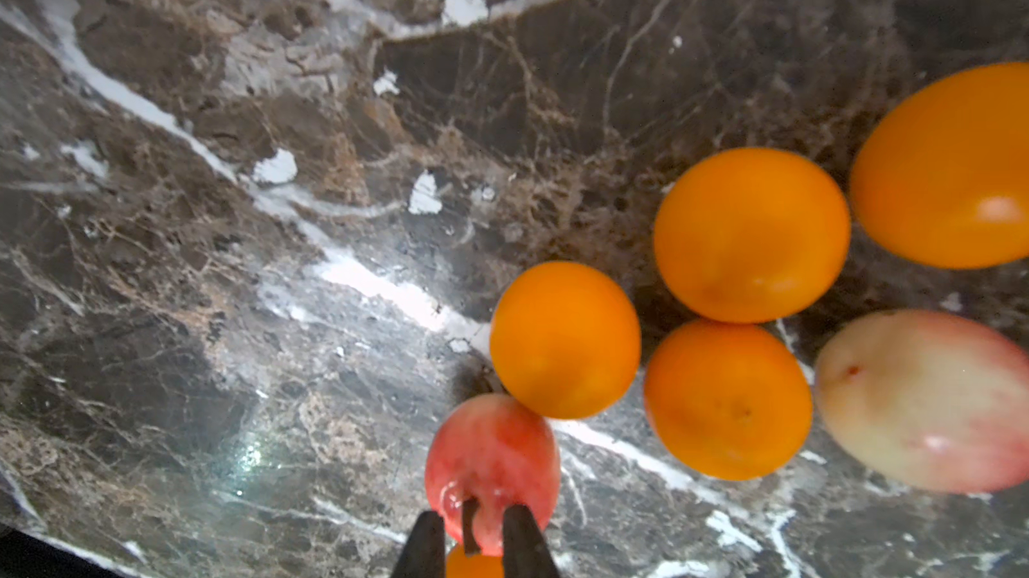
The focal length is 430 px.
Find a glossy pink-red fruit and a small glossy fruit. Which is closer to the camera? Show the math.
Glossy pink-red fruit: at (495, 460), depth ≈ 10.0 cm
Small glossy fruit: at (940, 407), depth ≈ 7.9 cm
Depths: 7.9 < 10.0
Closer to the camera: small glossy fruit
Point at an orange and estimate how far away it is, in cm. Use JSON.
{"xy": [752, 219], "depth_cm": 7.7}
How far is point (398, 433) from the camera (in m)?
0.14
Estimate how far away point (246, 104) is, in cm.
10.6
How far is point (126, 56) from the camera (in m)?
0.11
